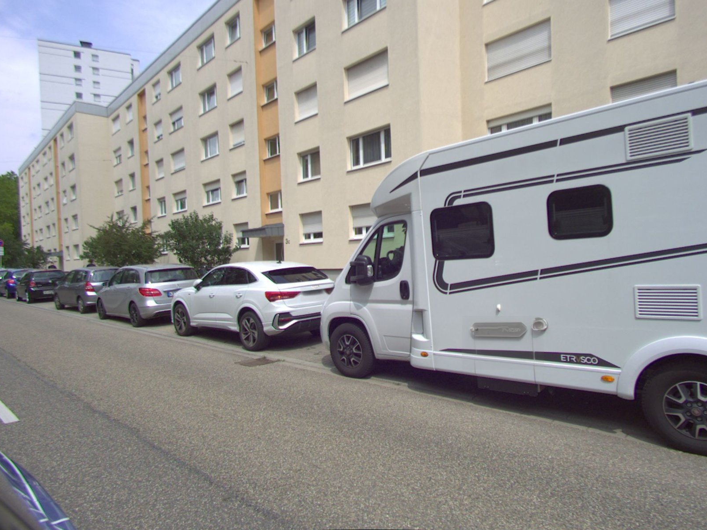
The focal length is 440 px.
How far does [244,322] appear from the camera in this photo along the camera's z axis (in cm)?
818

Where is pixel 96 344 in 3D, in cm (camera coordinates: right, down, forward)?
(-521, 158, 926)

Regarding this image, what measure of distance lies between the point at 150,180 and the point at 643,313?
122 ft

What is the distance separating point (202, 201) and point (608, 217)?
27603 millimetres

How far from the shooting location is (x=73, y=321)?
534 inches

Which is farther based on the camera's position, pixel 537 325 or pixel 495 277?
pixel 495 277

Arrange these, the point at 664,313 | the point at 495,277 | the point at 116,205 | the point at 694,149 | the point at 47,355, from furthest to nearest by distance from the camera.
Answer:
the point at 116,205 → the point at 47,355 → the point at 495,277 → the point at 664,313 → the point at 694,149

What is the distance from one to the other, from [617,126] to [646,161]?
1.17 feet

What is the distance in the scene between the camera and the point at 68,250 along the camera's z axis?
4686 centimetres

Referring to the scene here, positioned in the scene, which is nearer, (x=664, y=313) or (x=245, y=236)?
(x=664, y=313)

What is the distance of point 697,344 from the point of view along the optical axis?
314 centimetres

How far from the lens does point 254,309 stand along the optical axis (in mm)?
7722

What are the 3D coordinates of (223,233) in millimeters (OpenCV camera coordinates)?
(-7580, -1802, 26357)

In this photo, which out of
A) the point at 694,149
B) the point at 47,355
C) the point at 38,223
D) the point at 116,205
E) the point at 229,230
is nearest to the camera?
the point at 694,149

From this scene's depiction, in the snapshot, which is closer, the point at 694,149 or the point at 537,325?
the point at 694,149

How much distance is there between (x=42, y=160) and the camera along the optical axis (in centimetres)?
5503

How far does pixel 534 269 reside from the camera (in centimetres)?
400

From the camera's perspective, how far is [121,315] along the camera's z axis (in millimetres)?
12357

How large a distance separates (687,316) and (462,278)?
190 centimetres

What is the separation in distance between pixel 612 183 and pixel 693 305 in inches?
41.8

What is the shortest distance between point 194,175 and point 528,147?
2823 centimetres

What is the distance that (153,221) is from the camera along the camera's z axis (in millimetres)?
35010

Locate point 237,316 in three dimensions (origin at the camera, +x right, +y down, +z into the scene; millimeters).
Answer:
(-2132, 925, 8239)
